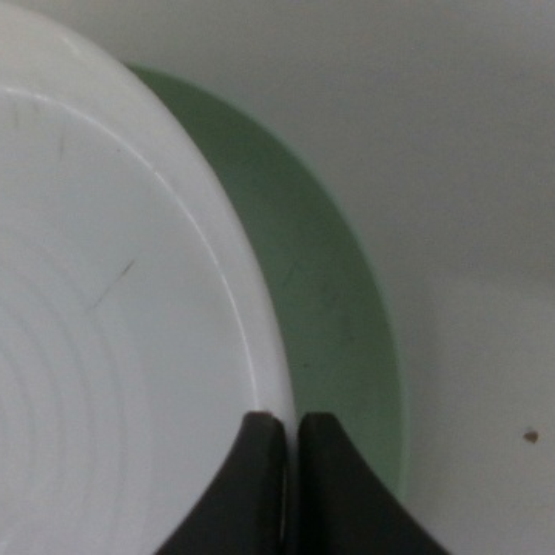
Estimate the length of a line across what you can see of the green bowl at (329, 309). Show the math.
True span ≈ 10.7 cm
Edges: (216, 97), (399, 473)
Span in the image = sqrt((399 - 216)^2 + (473 - 97)^2) = 418 px
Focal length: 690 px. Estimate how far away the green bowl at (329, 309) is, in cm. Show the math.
Depth = focal length * true span / span in the image = 690 * 10.7 / 418 = 17.7 cm
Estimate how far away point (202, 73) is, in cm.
19.0
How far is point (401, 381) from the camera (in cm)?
16.9
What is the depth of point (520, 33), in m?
0.175
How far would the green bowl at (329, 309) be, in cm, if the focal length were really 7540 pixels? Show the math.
Depth = focal length * true span / span in the image = 7540 * 10.7 / 418 = 193.0 cm
